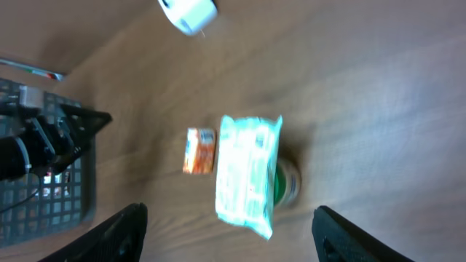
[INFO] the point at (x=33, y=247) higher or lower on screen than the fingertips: lower
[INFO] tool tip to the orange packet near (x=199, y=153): 0.312 m
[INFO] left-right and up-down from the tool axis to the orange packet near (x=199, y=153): left 0.055 m and down 0.132 m
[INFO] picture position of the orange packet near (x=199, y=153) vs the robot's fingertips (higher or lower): higher
